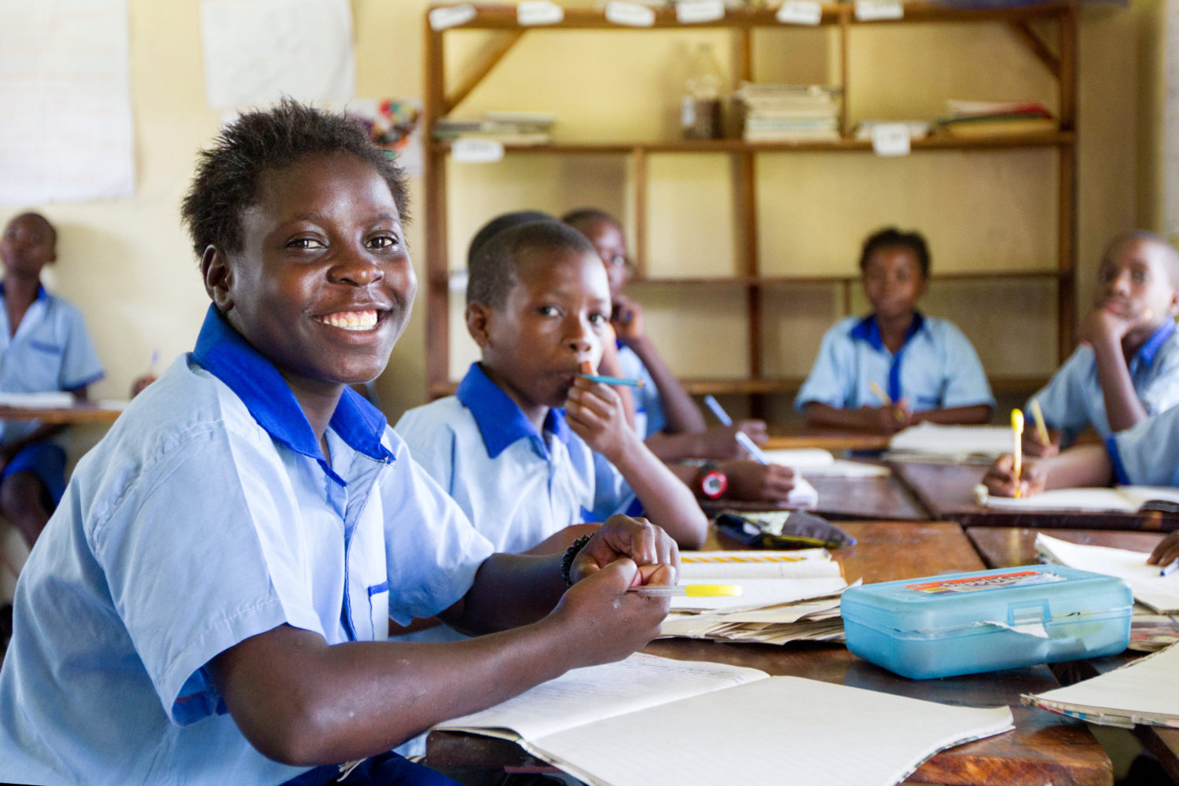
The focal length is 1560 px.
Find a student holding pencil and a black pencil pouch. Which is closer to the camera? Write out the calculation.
Student holding pencil: at (894, 353), depth ≈ 348.3 cm
Black pencil pouch: at (782, 529), depth ≈ 176.0 cm
Depths: 176.0 < 348.3
Answer: black pencil pouch
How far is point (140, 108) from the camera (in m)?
3.93
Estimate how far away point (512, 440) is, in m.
1.83
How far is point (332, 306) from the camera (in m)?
1.38
